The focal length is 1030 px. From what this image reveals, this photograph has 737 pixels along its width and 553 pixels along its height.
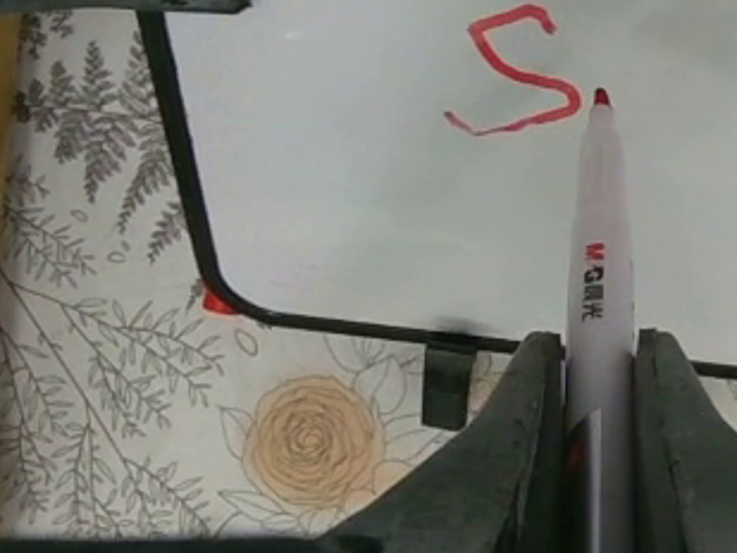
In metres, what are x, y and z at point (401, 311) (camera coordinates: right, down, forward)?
(0.010, 0.009, 0.291)

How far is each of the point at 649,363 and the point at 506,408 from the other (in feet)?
0.084

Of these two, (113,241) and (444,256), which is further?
(113,241)

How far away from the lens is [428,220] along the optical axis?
10.33 inches

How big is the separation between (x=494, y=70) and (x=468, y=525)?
0.155 m

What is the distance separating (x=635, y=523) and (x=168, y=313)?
240mm

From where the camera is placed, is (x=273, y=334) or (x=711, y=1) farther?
(x=273, y=334)

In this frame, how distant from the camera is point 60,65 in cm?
33.6

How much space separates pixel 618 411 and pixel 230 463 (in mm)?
217

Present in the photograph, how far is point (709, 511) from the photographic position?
8.0 cm

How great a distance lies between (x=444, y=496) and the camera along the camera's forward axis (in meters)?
0.089

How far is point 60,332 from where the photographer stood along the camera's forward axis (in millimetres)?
336

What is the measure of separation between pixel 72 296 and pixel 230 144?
103 millimetres

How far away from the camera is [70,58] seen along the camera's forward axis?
33.6 cm

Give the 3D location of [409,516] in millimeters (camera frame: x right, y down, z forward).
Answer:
(4, 19, 85)

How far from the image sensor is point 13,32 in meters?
0.324

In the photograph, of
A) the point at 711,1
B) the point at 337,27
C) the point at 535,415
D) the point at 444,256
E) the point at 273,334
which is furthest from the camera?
the point at 273,334

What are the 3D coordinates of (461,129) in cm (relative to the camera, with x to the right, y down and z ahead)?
(2.2, -3.3, 23.6)

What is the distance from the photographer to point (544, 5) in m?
0.205

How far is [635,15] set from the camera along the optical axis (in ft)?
0.660

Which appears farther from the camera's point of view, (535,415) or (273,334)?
(273,334)

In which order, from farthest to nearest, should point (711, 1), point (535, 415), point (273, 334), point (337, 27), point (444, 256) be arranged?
point (273, 334), point (444, 256), point (337, 27), point (711, 1), point (535, 415)

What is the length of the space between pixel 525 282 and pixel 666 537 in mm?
195
